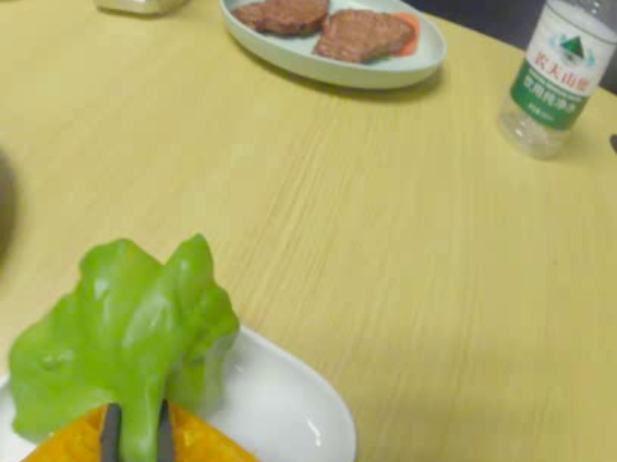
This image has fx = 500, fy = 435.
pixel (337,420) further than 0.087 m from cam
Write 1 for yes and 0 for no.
1
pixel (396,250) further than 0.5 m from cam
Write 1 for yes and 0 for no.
0
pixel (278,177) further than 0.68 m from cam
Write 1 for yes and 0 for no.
0
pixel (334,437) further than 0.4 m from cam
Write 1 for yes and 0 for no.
0
